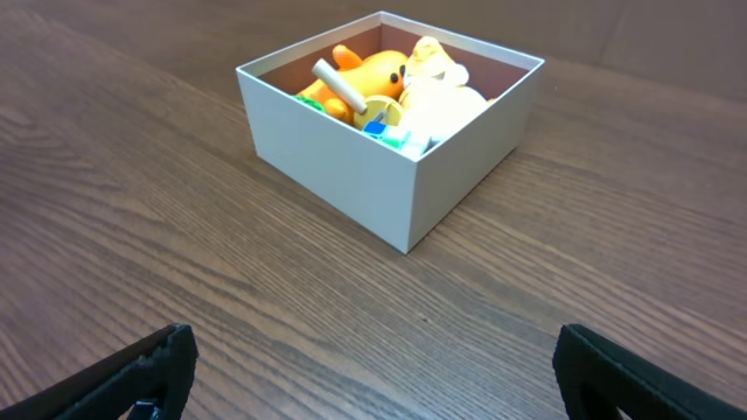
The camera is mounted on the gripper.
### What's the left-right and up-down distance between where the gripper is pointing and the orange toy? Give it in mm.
right: 3, up: 37

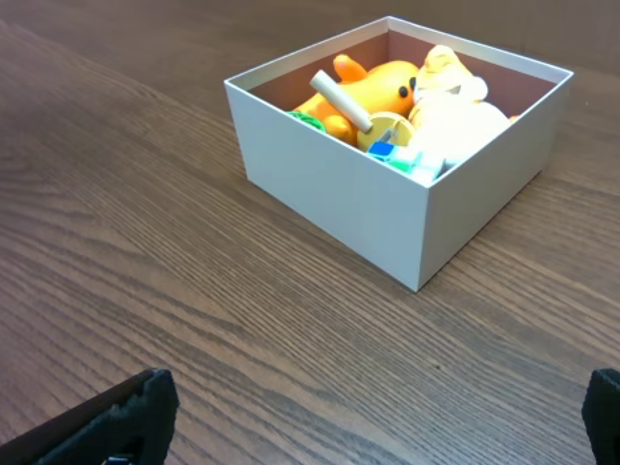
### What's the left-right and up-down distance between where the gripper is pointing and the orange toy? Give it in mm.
right: 3, up: 34

